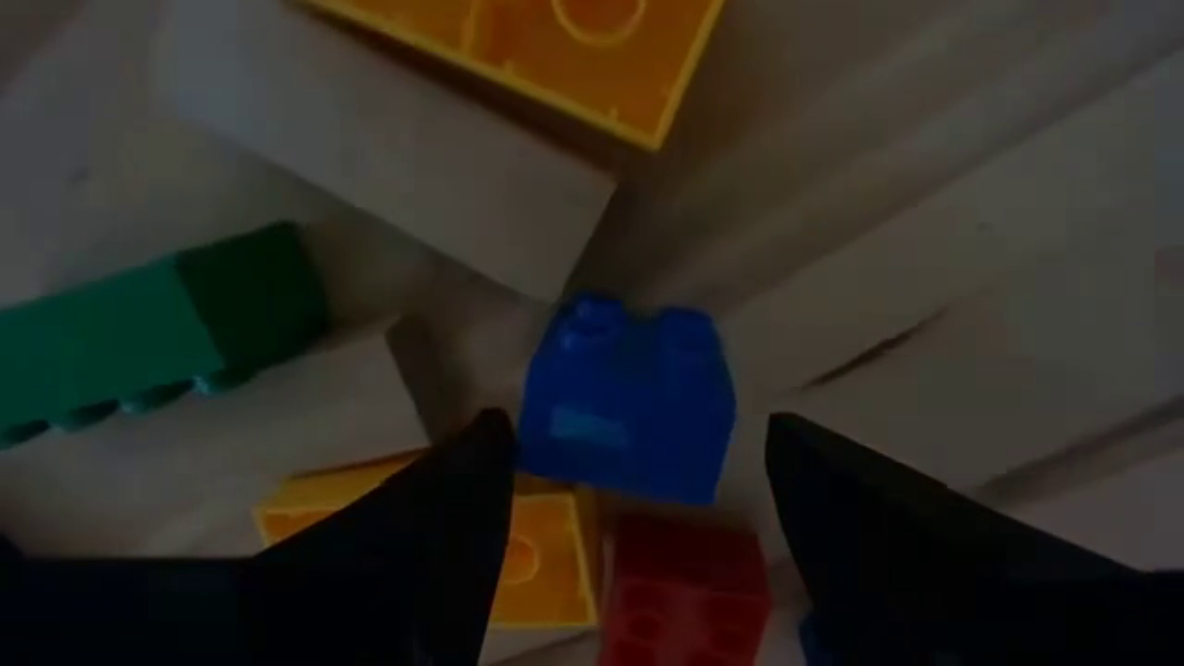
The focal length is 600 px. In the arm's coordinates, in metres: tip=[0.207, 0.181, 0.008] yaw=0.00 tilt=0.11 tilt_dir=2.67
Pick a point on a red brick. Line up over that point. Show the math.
Red brick: pixel (676, 583)
Where the gripper would land: (651, 442)
Gap right in the image: about 0.006 m
Gap up in the image: about -0.031 m
Image right, in the arm's axes = (cos(yaw), sin(yaw)) = (cos(0.00), sin(0.00)) = (1.000, 0.000)
Image up, in the arm's axes = (-sin(yaw), cos(yaw)) = (0.000, 1.000)
Move = gap right * image right + gap up * image up = 0.006 * (1.000, 0.000) + (-0.031) * (0.000, 1.000) = (0.006, -0.031) m
Goal = tip + move = (0.207, 0.181) + (0.006, -0.031) = (0.213, 0.150) m
Distance to move = sqrt(0.006^2 + (-0.031)^2) = 0.032 m
Lined up already (within 0.02 m)? 0.032 >= 0.02, so no
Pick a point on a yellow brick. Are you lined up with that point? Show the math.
Yellow brick: pixel (537, 45)
Where the gripper would land: (651, 442)
Gap right in the image: about -0.017 m
Gap up in the image: about 0.065 m
Image right, in the arm's axes = (cos(yaw), sin(yaw)) = (cos(0.00), sin(0.00)) = (1.000, 0.000)
Image up, in the arm's axes = (-sin(yaw), cos(yaw)) = (0.000, 1.000)
Move = gap right * image right + gap up * image up = -0.017 * (1.000, 0.000) + 0.065 * (0.000, 1.000) = (-0.017, 0.065) m
Goal = tip + move = (0.207, 0.181) + (-0.017, 0.065) = (0.190, 0.246) m
Distance to move = sqrt((-0.017)^2 + 0.065^2) = 0.067 m
Lined up (within 0.02 m)? 0.067 >= 0.02, so no
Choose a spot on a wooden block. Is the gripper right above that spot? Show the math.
Wooden block: pixel (370, 167)
Where the gripper would land: (651, 442)
Gap right in the image: about -0.047 m
Gap up in the image: about 0.048 m
Image right, in the arm's axes = (cos(yaw), sin(yaw)) = (cos(0.00), sin(0.00)) = (1.000, 0.000)
Image up, in the arm's axes = (-sin(yaw), cos(yaw)) = (0.000, 1.000)
Move = gap right * image right + gap up * image up = -0.047 * (1.000, 0.000) + 0.048 * (0.000, 1.000) = (-0.047, 0.048) m
Goal = tip + move = (0.207, 0.181) + (-0.047, 0.048) = (0.160, 0.229) m
Distance to move = sqrt((-0.047)^2 + 0.048^2) = 0.067 m
Lined up (within 0.02 m)? 0.067 >= 0.02, so no
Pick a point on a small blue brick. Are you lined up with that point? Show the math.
Small blue brick: pixel (626, 396)
Where the gripper would land: (651, 442)
Gap right in the image: about -0.004 m
Gap up in the image: about 0.016 m
Image right, in the arm's axes = (cos(yaw), sin(yaw)) = (cos(0.00), sin(0.00)) = (1.000, 0.000)
Image up, in the arm's axes = (-sin(yaw), cos(yaw)) = (0.000, 1.000)
Move = gap right * image right + gap up * image up = -0.004 * (1.000, 0.000) + 0.016 * (0.000, 1.000) = (-0.004, 0.016) m
Goal = tip + move = (0.207, 0.181) + (-0.004, 0.016) = (0.203, 0.197) m
Distance to move = sqrt((-0.004)^2 + 0.016^2) = 0.016 m
Lined up (within 0.02 m)? 0.016 < 0.02, so yes
